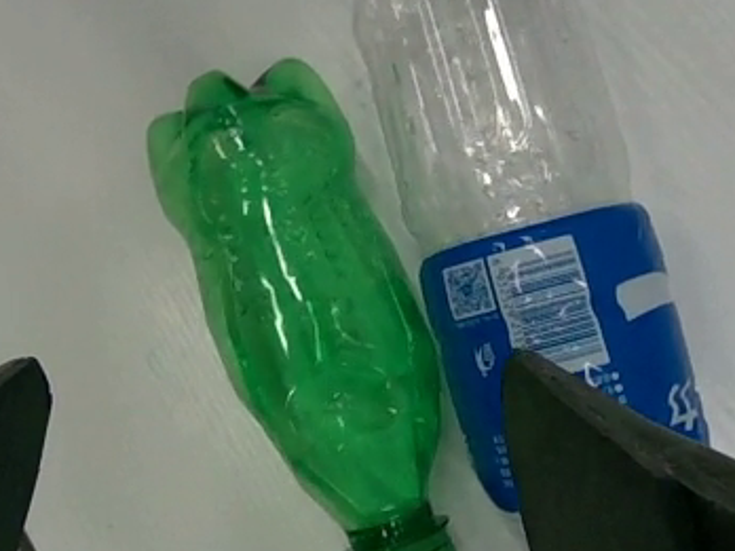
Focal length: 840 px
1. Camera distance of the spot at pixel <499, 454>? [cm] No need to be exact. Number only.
21
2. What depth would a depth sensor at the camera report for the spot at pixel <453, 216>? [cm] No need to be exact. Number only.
22
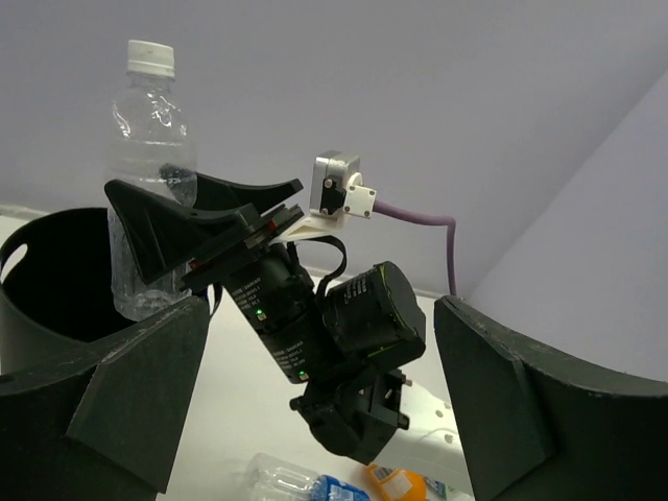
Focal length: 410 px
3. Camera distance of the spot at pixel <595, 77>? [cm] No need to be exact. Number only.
83
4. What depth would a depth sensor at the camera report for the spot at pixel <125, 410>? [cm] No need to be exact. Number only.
9
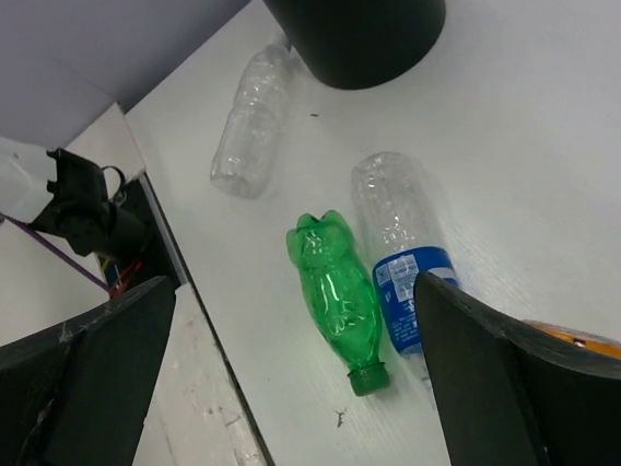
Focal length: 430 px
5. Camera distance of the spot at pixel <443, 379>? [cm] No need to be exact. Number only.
12
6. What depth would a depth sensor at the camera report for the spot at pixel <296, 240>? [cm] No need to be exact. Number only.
40
